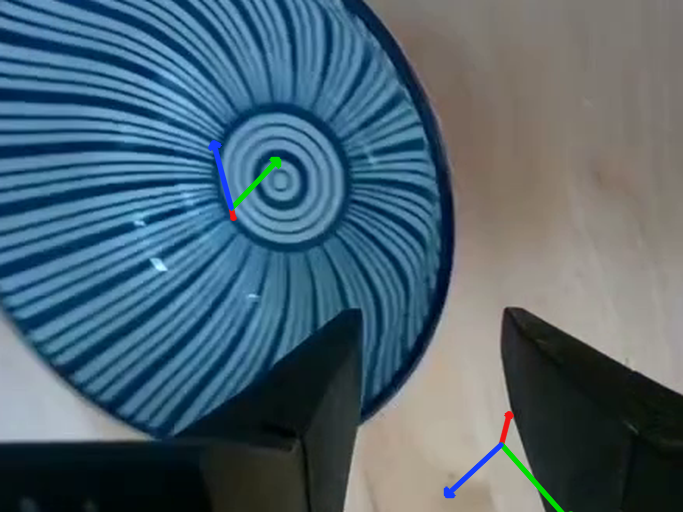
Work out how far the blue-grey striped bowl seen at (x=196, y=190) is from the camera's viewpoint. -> 0.166m
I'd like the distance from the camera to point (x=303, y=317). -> 0.157m
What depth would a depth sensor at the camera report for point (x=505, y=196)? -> 0.154m
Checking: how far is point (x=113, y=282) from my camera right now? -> 0.159m
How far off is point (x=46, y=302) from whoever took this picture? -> 0.151m
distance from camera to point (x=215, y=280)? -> 0.167m
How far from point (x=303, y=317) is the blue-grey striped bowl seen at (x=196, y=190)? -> 0.053m
